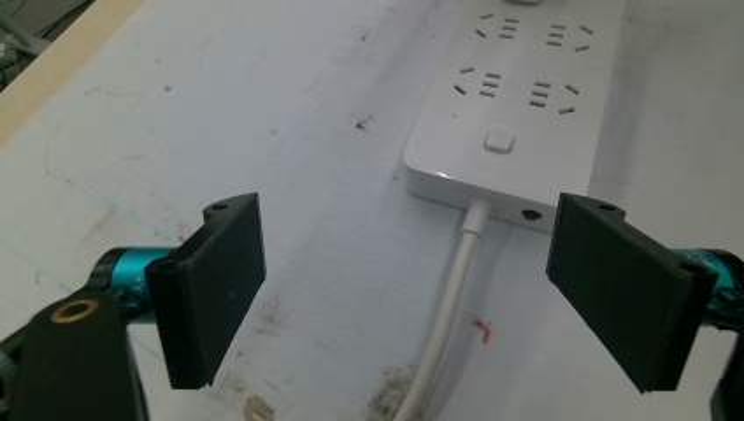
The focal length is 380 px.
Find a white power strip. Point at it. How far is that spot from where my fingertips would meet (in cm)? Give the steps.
Where the fingertips would meet: at (404, 235), depth ~ 11.4 cm
White power strip: at (502, 144), depth ~ 18.1 cm
Forward = object depth - fingertip depth = 18.1 - 11.4 = 6.7 cm
Right of the fingertips ~ 5.2 cm
Down from the fingertips ~ -3.9 cm
Total distance = sqrt(forward**2 + right**2 + down**2) = sqrt(6.7**2 + 5.2**2 + (-3.9)**2) = 9.3 cm
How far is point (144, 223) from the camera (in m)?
0.232
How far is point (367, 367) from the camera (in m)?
0.178
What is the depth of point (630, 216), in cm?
19.0
